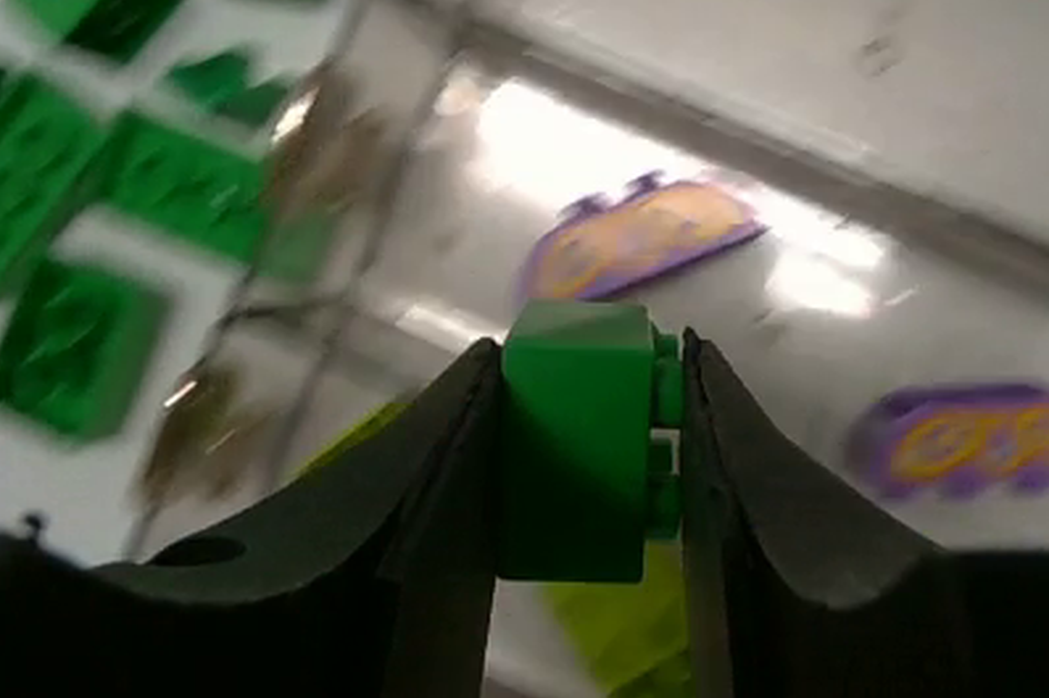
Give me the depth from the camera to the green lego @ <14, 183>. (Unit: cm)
~28.7 cm.

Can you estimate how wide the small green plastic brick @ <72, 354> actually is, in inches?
~1.5 in.

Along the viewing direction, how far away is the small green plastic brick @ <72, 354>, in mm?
~273 mm.

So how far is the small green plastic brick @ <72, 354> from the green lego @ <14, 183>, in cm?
~5.4 cm.

